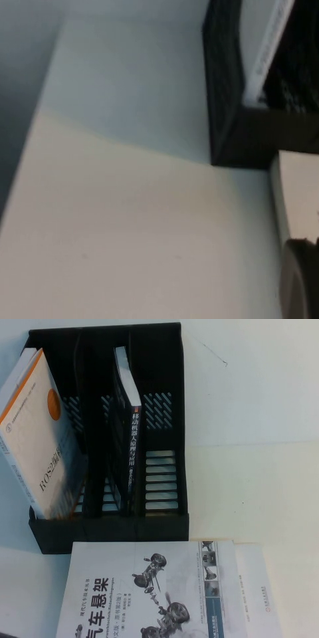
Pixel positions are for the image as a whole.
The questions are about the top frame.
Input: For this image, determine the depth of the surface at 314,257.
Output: 96 mm.
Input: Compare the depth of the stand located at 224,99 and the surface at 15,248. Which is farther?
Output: The stand located at 224,99.
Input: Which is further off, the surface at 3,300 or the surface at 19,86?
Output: The surface at 19,86.
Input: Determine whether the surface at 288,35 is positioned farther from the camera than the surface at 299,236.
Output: Yes.
